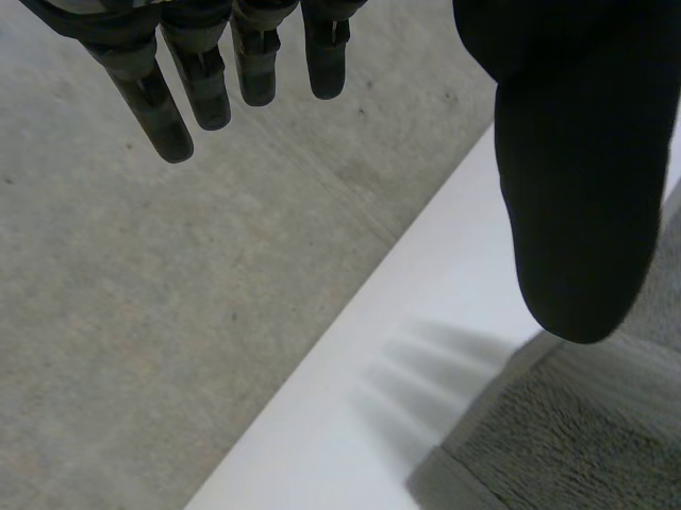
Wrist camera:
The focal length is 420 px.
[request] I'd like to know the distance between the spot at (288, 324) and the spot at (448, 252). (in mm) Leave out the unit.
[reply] 220
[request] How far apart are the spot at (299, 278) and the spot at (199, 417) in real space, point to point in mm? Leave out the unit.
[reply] 204
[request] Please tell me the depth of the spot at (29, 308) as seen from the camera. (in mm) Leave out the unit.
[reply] 443
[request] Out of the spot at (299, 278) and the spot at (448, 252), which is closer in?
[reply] spot at (448, 252)
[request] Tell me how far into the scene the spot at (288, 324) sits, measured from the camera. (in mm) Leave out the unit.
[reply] 528
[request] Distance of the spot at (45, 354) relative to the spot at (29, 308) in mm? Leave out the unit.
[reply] 52
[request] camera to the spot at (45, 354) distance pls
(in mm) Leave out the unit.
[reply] 447
